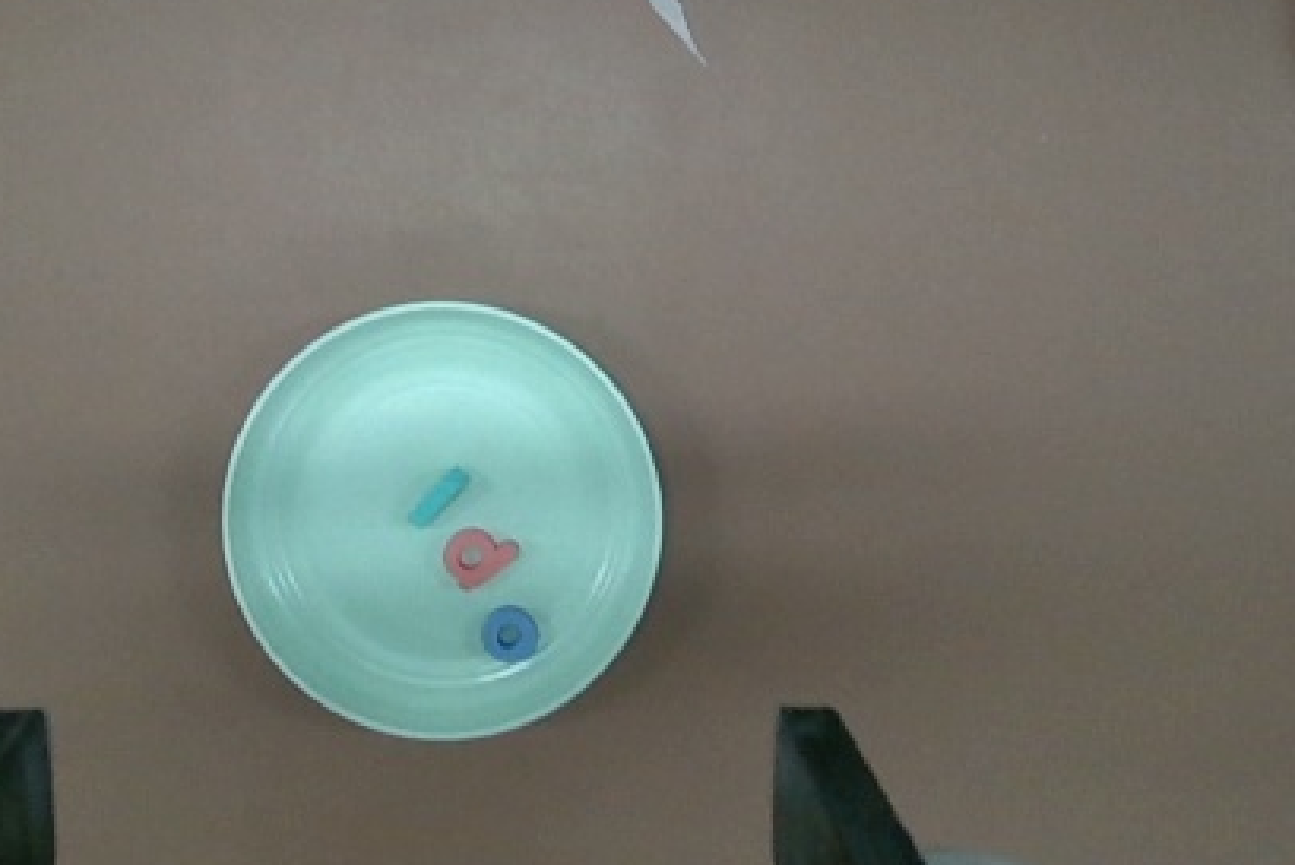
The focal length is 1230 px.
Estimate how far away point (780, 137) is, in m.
0.570
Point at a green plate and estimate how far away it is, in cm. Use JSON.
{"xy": [416, 391], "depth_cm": 56.9}
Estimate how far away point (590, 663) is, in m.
0.550
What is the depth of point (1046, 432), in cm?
56.9
